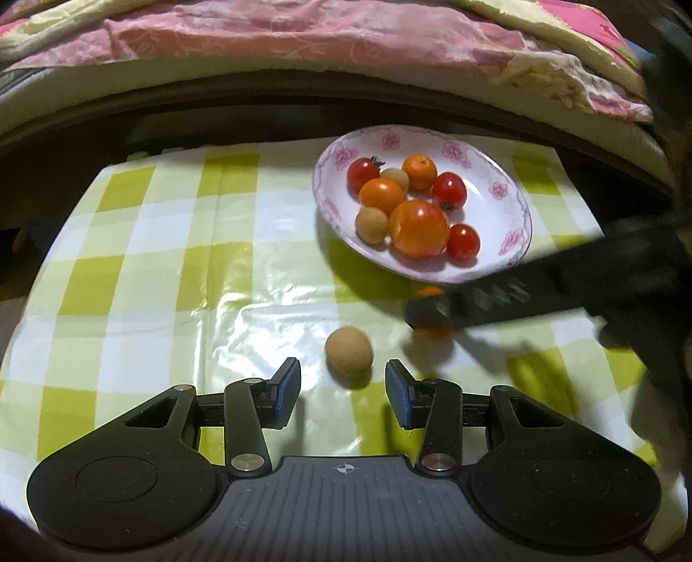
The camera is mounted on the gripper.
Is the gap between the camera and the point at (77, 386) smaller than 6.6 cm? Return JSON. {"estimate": false}
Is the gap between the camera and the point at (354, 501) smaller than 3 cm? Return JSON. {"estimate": false}
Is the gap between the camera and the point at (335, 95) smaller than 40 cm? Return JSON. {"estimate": true}
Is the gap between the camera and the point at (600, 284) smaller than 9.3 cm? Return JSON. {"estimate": true}
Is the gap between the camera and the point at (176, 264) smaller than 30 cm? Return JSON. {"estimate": true}
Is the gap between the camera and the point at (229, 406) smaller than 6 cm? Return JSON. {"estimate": false}
